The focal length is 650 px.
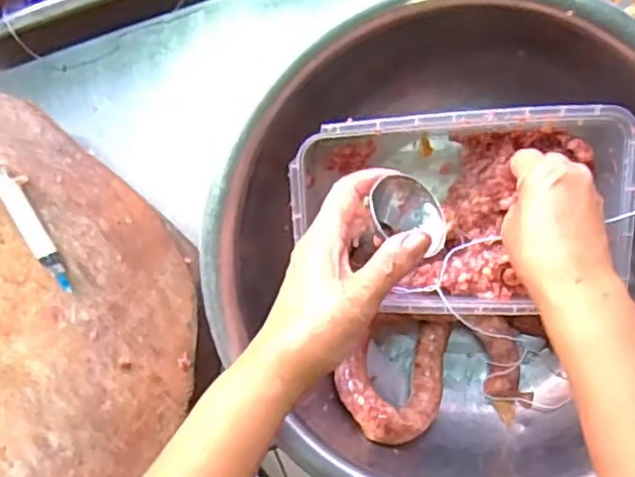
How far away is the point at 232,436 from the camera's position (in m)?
0.351

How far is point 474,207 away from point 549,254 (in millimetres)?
123

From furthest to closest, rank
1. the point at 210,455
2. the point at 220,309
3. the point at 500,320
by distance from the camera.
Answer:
the point at 500,320 → the point at 220,309 → the point at 210,455

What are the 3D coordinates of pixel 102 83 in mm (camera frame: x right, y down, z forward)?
(-169, -124, 586)

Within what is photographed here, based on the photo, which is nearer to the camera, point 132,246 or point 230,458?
point 230,458

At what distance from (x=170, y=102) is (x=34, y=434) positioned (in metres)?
0.280

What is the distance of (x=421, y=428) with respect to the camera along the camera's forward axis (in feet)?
1.631

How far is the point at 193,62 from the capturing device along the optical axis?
1.914 feet

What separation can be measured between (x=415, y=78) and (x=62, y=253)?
0.955 ft

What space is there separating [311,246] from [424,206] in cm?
7.9

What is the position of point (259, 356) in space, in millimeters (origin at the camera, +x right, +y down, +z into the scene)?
(-31, 67, 372)

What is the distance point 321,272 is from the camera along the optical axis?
384mm

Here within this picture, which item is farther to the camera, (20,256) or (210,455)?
(20,256)

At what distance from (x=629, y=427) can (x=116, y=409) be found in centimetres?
34.6

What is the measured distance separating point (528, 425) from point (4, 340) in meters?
0.397

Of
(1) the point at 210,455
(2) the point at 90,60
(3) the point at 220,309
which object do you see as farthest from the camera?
(2) the point at 90,60

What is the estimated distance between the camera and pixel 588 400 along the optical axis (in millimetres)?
360

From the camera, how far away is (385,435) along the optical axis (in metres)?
0.487

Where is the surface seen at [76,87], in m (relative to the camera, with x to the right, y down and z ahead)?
(-0.189, -0.120, 0.587)

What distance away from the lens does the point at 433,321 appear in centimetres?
53.7

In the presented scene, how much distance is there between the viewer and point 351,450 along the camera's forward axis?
1.599 ft

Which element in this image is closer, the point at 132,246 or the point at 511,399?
the point at 132,246

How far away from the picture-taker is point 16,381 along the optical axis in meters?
0.485
